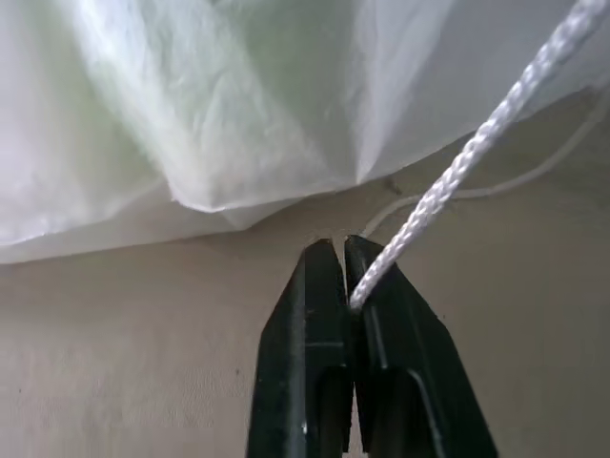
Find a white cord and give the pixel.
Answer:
[477, 143]

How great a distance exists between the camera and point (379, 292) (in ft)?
0.23

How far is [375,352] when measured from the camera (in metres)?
0.06

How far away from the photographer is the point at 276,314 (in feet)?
0.23

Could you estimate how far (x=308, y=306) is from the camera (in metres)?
0.07

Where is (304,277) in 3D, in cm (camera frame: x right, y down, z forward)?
(0.0, 0.9, 7.2)

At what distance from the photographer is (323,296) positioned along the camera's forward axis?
0.221ft

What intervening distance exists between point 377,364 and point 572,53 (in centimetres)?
5.4

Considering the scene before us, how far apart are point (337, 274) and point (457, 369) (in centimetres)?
2.7

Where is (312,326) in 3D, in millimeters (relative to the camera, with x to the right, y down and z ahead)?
(1, 16, 62)

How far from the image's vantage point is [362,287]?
2.73 inches

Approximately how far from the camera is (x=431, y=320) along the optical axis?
66mm

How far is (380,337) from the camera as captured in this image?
6.2 cm

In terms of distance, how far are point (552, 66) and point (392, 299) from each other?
0.144ft

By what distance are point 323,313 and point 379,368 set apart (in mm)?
13
